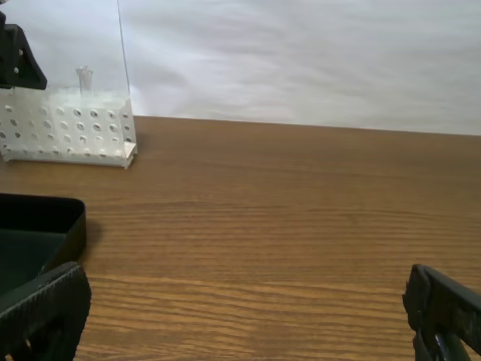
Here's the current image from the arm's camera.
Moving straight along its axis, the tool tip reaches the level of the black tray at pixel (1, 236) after 7.6 in.
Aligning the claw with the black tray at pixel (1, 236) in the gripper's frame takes 10.1 in left and 5.3 in down.
